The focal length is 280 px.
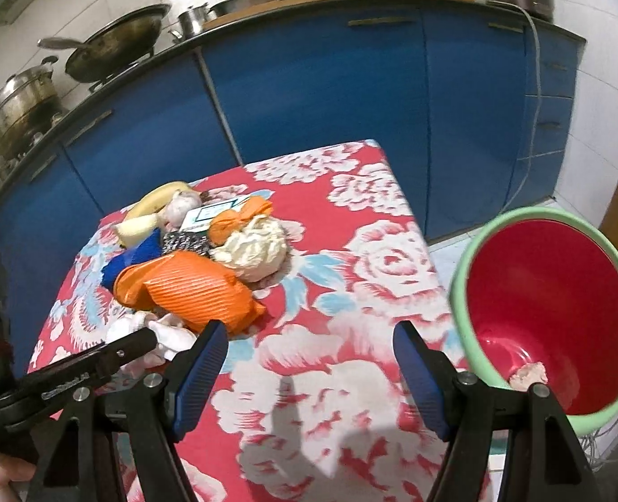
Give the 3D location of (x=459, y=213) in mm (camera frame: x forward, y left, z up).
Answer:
(819, -502, 127)

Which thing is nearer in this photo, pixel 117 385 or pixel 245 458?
pixel 245 458

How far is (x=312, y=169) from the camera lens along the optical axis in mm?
370

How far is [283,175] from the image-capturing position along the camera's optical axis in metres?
0.378

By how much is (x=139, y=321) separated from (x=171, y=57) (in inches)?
19.11

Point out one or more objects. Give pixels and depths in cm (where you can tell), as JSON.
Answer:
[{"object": "crumpled wad", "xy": [528, 374], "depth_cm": 28.5}, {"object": "crumpled white paper ball", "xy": [255, 249], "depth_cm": 21.5}, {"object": "wok", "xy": [114, 45]}]

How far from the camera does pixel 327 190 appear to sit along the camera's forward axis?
0.325m

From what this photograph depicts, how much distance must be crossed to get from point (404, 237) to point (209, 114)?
46.0 cm

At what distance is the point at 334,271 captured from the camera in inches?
9.27

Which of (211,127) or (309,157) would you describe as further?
(211,127)

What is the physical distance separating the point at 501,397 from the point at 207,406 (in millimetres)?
189

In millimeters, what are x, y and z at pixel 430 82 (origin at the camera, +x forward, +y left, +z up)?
(508, -282, 396)

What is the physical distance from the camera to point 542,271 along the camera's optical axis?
268mm

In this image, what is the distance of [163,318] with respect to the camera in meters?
0.197

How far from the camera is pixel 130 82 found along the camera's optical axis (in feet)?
1.264

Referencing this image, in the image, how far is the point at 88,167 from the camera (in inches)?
18.35

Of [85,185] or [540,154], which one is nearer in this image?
[85,185]

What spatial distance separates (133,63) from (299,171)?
0.684 metres
